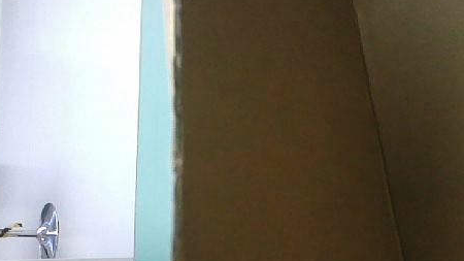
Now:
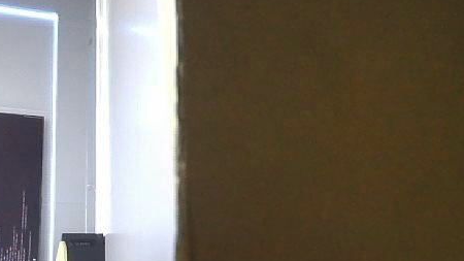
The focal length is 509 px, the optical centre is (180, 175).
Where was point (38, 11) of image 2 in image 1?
out of view
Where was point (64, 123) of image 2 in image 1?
out of view
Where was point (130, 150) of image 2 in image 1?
[22, 78]
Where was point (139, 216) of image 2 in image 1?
[29, 149]
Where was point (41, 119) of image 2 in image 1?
out of view
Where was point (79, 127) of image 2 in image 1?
out of view
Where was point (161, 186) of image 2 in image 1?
[55, 120]
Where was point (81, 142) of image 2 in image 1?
out of view
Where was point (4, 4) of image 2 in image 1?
out of view
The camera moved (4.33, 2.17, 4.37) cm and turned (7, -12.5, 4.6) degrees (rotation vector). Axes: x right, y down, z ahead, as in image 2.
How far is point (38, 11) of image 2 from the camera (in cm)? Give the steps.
Same point in image 1: out of view, so can't triangulate
Depth ≈ 515.0 cm
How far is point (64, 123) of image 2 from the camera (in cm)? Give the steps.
Same point in image 1: out of view, so can't triangulate
Depth ≈ 497.6 cm
